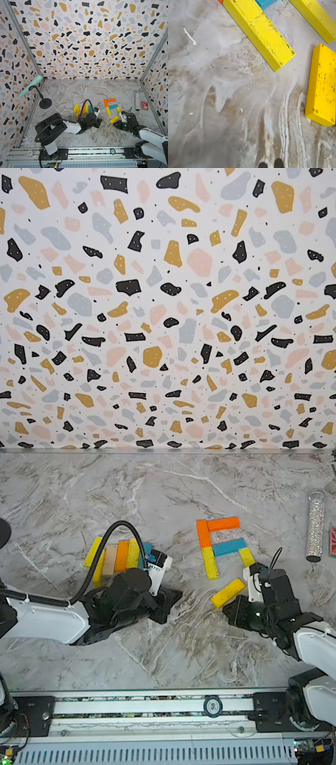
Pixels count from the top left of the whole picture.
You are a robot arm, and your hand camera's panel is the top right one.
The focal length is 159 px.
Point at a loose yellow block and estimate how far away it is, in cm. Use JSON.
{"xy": [322, 84], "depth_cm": 17.4}
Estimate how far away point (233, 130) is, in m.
0.13
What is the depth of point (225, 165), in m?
0.12
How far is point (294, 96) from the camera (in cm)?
17.0
